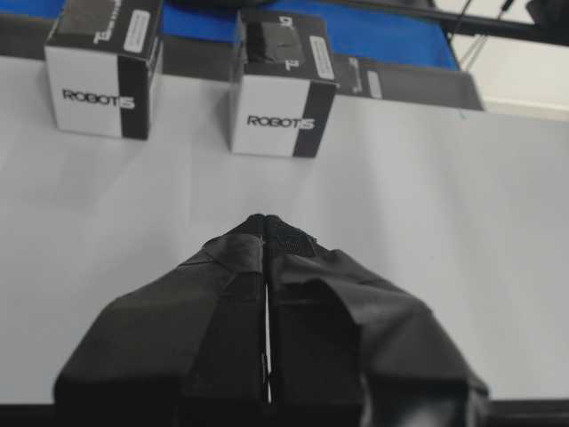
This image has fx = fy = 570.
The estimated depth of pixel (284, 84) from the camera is 28.0cm.
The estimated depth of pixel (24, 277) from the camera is 24.6cm.
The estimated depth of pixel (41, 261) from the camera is 25.3cm.
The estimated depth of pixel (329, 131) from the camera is 34.6cm.
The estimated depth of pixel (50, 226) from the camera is 26.6cm.
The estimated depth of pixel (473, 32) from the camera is 77.1cm.
